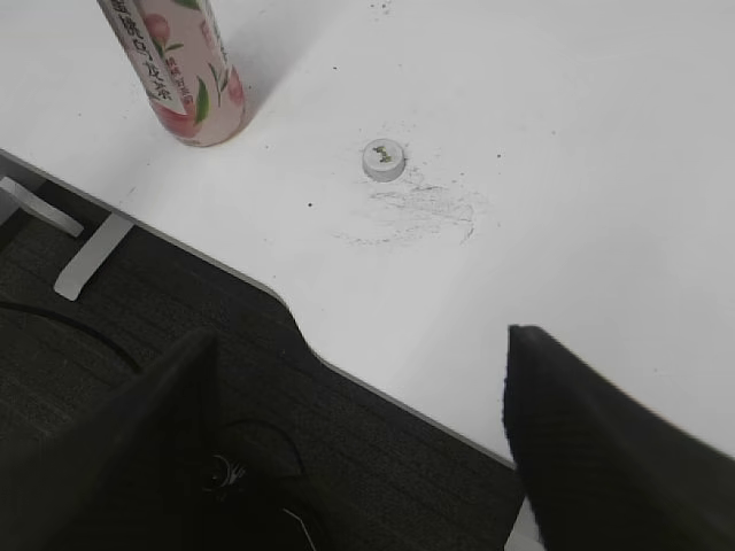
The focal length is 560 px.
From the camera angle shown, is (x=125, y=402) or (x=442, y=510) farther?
(x=442, y=510)

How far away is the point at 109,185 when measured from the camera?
0.40 metres

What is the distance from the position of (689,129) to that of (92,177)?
1.396ft

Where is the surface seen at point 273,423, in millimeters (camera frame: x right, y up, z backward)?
(-188, -327, -1097)

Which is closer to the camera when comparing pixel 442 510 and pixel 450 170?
pixel 450 170

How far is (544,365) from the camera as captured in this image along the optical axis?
0.10 meters

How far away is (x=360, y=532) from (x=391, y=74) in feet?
2.80

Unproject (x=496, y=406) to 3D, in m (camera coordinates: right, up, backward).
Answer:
(0.071, -0.087, -0.321)

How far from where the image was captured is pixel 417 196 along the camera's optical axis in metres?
0.39

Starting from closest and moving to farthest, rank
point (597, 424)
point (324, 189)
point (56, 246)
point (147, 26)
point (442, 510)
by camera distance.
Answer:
point (597, 424), point (147, 26), point (324, 189), point (442, 510), point (56, 246)

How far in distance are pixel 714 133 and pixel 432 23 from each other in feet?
0.74

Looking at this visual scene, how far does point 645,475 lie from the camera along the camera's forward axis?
69 millimetres

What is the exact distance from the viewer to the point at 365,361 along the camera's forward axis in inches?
13.26

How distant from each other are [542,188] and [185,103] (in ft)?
0.80

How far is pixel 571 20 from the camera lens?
0.46 meters

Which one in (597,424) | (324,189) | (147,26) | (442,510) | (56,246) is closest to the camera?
(597,424)

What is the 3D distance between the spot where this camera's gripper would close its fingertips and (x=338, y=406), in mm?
1029

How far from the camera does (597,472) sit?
80mm

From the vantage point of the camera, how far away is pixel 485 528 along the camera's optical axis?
100.3 cm

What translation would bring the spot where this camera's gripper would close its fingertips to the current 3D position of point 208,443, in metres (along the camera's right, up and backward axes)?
(-0.031, -0.012, 0.009)

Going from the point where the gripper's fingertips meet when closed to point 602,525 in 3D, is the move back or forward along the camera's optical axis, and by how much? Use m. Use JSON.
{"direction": "back", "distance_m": 0.043}

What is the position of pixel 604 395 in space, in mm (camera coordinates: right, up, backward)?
(37, -22, -90)

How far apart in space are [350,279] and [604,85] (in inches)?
9.57

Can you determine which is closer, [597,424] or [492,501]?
[597,424]

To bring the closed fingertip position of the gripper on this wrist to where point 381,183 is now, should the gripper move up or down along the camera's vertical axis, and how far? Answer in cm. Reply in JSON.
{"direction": "up", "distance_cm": 7.5}

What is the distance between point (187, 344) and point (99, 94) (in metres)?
0.40

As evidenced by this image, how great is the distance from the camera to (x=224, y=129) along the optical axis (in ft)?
1.32
